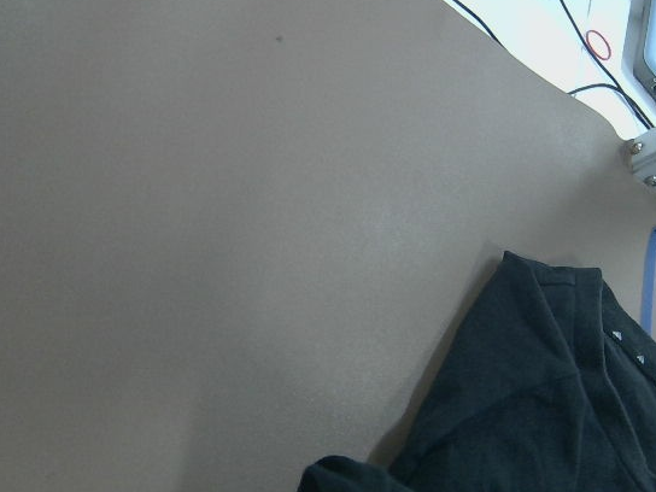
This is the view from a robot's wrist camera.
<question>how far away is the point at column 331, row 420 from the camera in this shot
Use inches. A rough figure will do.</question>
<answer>9 inches</answer>
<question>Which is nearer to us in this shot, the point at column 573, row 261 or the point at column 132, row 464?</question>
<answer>the point at column 132, row 464</answer>
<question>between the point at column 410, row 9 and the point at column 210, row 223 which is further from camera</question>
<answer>the point at column 410, row 9</answer>
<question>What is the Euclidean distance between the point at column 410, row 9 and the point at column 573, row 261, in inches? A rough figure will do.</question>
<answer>7 inches</answer>
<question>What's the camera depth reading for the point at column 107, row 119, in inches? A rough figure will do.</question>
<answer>9 inches</answer>
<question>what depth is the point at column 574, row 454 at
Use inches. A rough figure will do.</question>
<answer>10 inches</answer>
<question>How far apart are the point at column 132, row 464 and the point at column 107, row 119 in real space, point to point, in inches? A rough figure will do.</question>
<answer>5 inches</answer>
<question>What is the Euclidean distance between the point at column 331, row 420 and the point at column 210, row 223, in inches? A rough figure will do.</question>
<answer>4 inches</answer>
